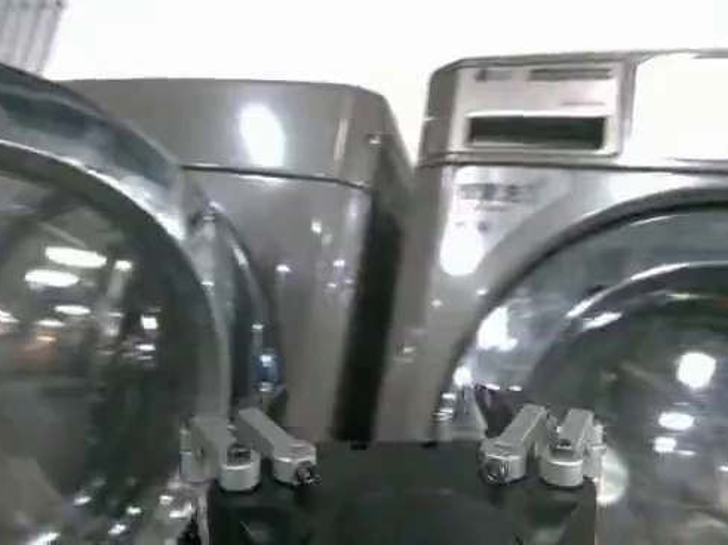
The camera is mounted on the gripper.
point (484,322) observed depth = 21 in
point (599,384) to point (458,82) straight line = 15 in
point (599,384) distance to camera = 22 in
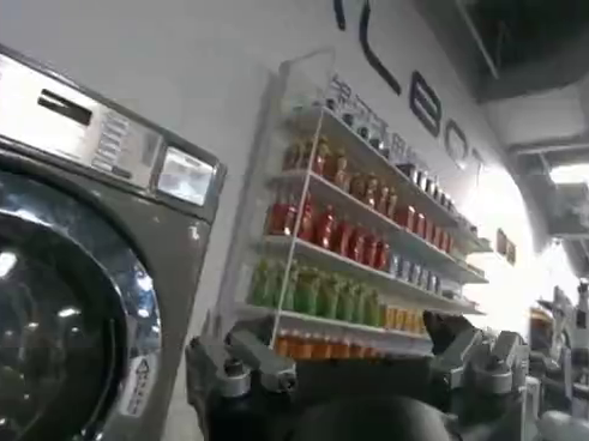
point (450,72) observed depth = 153 in
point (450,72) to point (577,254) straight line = 215 in
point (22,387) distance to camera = 27 in
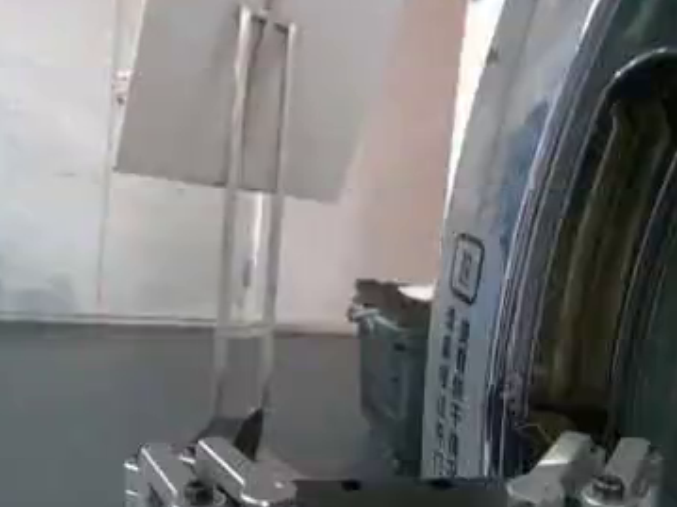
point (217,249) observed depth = 141 in
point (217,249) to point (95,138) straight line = 34 in
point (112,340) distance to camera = 119 in
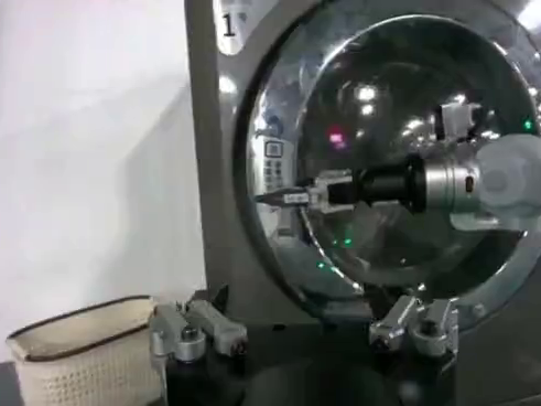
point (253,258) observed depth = 23 in
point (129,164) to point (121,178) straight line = 2 in
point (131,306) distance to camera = 38 in
